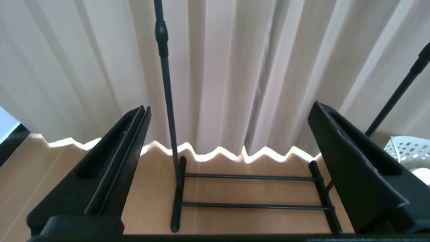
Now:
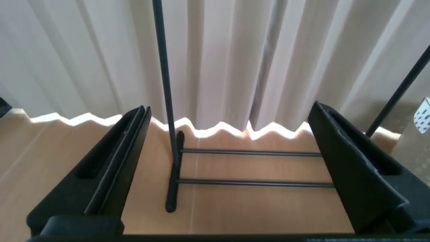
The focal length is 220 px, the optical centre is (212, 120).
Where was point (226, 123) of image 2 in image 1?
[224, 148]
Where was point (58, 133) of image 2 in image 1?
[73, 157]
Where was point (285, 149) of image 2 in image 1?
[275, 173]
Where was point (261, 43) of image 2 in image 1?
[253, 88]
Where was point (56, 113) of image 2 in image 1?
[70, 137]
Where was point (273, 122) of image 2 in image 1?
[265, 146]
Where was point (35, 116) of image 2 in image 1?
[53, 141]
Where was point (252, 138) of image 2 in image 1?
[247, 163]
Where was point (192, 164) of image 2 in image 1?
[193, 188]
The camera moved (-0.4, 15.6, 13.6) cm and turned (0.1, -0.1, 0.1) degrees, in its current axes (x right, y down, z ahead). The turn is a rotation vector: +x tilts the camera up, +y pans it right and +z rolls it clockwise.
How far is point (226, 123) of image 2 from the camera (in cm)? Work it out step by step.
Match in image 1: (224, 148)
Lens distortion: small
Without the rotation = (224, 148) rotated by (-0.1, 0.1, -0.1) degrees = (224, 148)
Disparity in y = 148 − 123 = 25 px
Pixels from centre = 148 − 120 = 28 px
Depth = (focal length × move down − pixels from centre × move ahead) ÷ disparity = (220 × 15.6 − 28 × 13.6) ÷ 25 = (3432 − 380.8) ÷ 25 = 3051.2 ÷ 25 = 122.0 cm
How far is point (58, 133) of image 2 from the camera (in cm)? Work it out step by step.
Match in image 1: (73, 157)
Lens distortion: small
Without the rotation = (73, 157) rotated by (-0.1, 0.1, -0.1) degrees = (74, 158)
Disparity in y = 158 − 133 = 25 px
Pixels from centre = 158 − 120 = 38 px
Depth = (focal length × move down − pixels from centre × move ahead) ÷ disparity = (220 × 15.6 − 38 × 13.6) ÷ 25 = (3432 − 516.8) ÷ 25 = 2915.2 ÷ 25 = 116.6 cm
